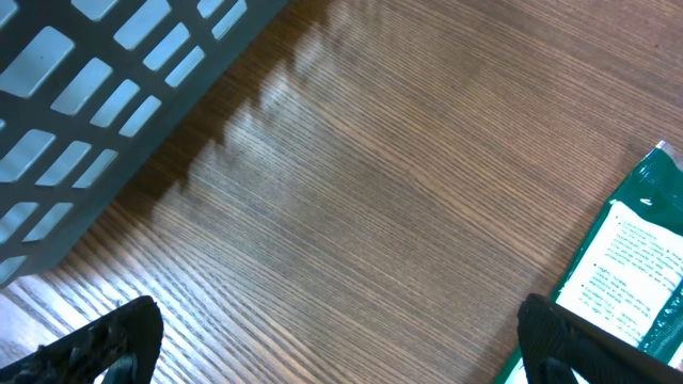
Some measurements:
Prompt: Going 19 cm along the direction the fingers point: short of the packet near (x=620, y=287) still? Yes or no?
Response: no

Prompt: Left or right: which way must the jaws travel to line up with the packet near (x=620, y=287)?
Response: That's right.

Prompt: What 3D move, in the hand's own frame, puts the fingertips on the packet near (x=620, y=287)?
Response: The gripper should go 16.4 cm right, 6.7 cm down and 8.6 cm forward.

